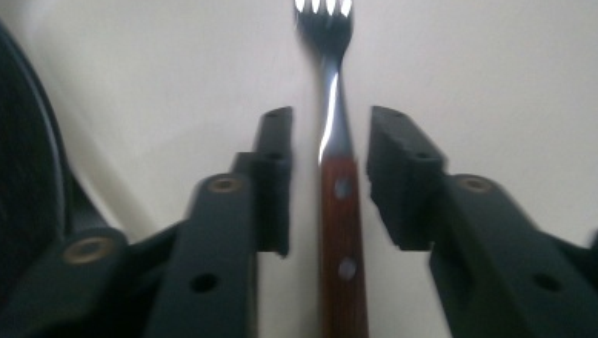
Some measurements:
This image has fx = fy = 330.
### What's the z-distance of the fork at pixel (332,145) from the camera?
Approximately 11.1cm.

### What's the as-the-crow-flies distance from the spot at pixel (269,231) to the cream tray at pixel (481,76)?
Roughly 11.7cm.

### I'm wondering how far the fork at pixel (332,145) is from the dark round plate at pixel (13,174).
I get 9.3cm.

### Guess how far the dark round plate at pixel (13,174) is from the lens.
Maybe 9.6cm.

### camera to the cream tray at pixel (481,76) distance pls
14.2cm or so.

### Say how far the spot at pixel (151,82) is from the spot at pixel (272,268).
Straight line: 8.0cm.

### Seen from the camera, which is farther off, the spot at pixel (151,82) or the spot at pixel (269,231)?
It would be the spot at pixel (151,82).

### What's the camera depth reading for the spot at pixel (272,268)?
11.6cm from the camera.

